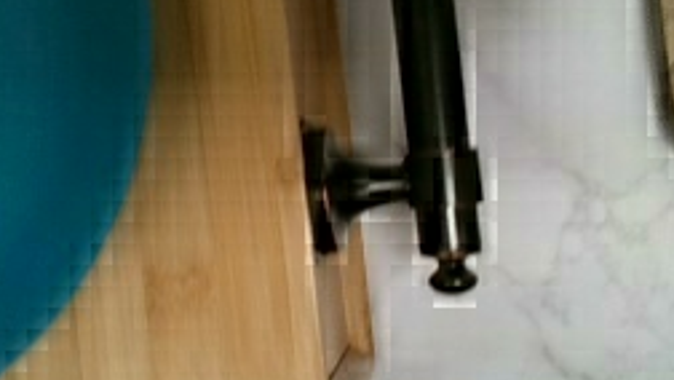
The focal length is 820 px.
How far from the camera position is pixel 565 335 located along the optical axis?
1.186ft

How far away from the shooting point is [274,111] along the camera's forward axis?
0.795 feet

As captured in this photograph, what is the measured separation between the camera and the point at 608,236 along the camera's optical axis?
1.169 ft

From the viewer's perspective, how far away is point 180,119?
0.806 ft

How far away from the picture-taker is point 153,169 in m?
0.247

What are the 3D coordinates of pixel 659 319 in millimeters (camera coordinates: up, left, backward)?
(-55, -137, -355)

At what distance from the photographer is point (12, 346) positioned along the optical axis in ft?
0.787

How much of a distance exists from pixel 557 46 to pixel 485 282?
0.107 meters

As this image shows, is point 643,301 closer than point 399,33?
No

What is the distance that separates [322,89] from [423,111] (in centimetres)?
6.6

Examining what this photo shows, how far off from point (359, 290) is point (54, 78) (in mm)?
162

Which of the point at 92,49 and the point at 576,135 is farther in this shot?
the point at 576,135

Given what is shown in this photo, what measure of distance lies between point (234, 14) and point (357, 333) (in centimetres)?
16.3

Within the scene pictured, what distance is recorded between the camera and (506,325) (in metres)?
0.365

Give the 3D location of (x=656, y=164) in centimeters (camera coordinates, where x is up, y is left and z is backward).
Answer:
(1.1, -13.5, -35.1)

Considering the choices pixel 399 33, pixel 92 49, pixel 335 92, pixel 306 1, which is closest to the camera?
pixel 92 49

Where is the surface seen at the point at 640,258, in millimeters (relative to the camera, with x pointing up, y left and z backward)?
(-29, -129, -355)

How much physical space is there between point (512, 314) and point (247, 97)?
0.589ft

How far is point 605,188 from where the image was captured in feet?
1.166

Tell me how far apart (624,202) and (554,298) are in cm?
5.1

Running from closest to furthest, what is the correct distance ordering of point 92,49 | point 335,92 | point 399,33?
point 92,49
point 399,33
point 335,92

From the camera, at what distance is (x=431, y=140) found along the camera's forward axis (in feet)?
0.904

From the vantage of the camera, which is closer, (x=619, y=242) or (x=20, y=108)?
(x=20, y=108)
